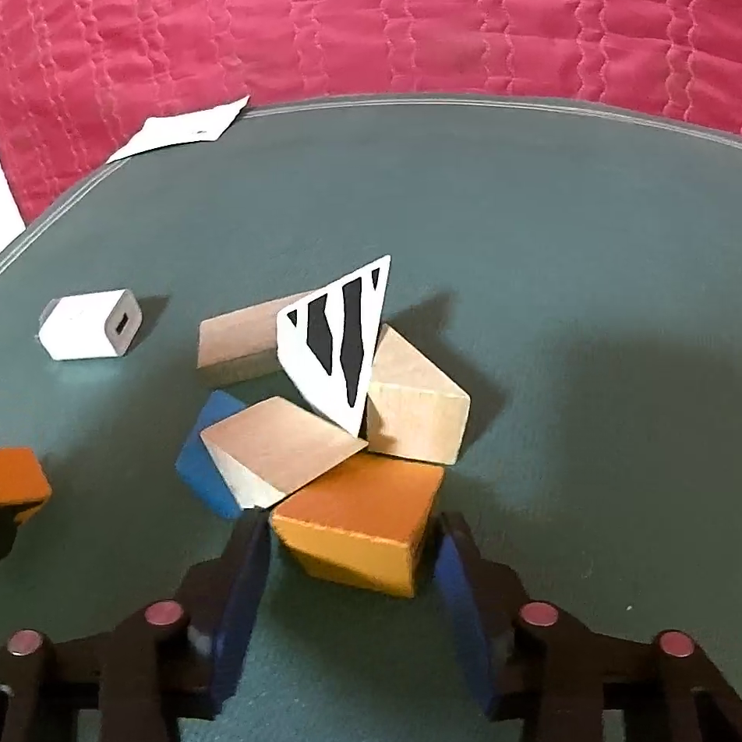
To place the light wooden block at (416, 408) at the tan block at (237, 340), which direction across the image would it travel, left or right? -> Left
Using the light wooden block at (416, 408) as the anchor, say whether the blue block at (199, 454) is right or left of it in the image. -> Left
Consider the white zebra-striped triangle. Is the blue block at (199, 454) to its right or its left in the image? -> Left
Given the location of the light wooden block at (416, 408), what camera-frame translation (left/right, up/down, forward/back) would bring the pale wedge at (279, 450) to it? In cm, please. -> Right by 3.6 cm, then up by 1.1 cm, then forward by 0.7 cm
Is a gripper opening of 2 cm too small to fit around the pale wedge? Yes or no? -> Yes
